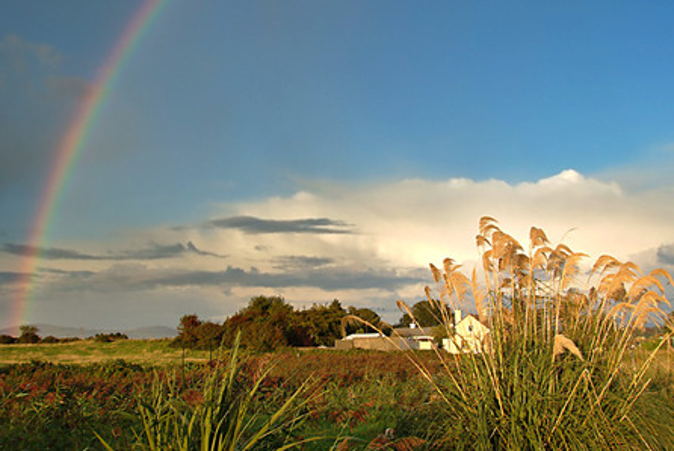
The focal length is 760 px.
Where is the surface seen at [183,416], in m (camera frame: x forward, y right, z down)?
(5.23, -1.04, 1.32)

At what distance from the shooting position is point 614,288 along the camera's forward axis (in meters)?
7.97

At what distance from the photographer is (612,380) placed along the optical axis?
24.9ft

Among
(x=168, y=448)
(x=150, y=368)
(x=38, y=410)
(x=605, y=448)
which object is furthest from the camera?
(x=150, y=368)

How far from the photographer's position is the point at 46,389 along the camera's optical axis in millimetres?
9868

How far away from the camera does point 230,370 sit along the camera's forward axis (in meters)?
5.43

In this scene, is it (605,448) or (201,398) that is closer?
(201,398)

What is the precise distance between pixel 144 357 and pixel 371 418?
1428cm

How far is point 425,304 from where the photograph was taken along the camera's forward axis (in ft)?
28.0

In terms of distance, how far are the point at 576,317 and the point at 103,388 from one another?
625cm

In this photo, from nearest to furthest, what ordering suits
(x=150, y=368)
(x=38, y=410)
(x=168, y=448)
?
(x=168, y=448)
(x=38, y=410)
(x=150, y=368)

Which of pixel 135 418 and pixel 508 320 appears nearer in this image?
pixel 135 418

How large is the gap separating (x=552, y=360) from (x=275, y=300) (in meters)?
39.7

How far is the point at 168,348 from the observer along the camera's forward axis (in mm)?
29353

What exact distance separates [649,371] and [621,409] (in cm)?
236

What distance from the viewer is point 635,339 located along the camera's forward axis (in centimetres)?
856

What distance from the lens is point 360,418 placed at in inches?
415

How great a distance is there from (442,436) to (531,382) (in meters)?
1.06

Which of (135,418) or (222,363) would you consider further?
(222,363)

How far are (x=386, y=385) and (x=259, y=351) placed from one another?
882cm

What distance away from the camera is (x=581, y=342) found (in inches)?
311

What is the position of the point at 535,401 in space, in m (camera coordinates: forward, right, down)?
(7.06, 1.89, 1.68)

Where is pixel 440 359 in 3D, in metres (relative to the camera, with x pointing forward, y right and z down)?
(7.91, 1.09, 1.42)
